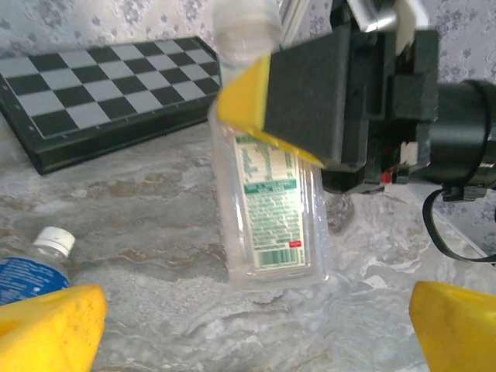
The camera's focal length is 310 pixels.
- Does the blue-labelled bottle seen at (33, 273) lie within pixel columns width / 2 to width?
- No.
- Does hugging the left side of the frame give less or more clearance from the blue-labelled bottle seen at (33, 273) than hugging the right side?
- Less.
